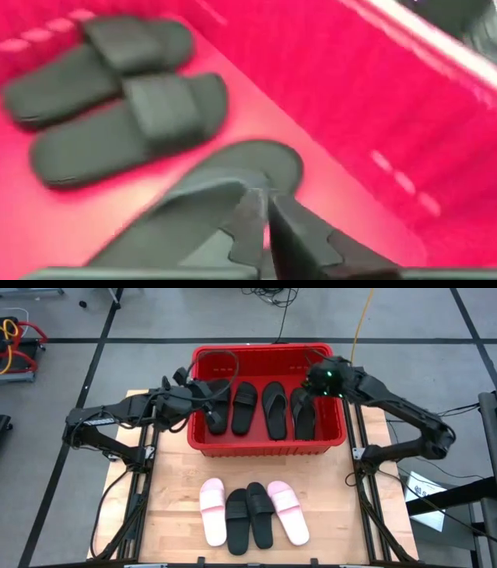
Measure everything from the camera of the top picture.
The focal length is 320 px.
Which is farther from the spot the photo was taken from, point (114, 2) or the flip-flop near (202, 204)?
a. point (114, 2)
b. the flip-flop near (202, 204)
a. point (114, 2)
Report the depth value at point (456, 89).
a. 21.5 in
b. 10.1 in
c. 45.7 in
b. 10.1 in
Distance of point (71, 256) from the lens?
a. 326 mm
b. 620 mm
a. 326 mm
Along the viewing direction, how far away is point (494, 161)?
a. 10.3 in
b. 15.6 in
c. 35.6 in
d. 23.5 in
a. 10.3 in
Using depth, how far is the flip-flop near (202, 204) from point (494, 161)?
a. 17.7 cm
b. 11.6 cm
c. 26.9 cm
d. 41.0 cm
c. 26.9 cm
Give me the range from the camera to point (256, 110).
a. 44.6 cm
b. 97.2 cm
a. 44.6 cm
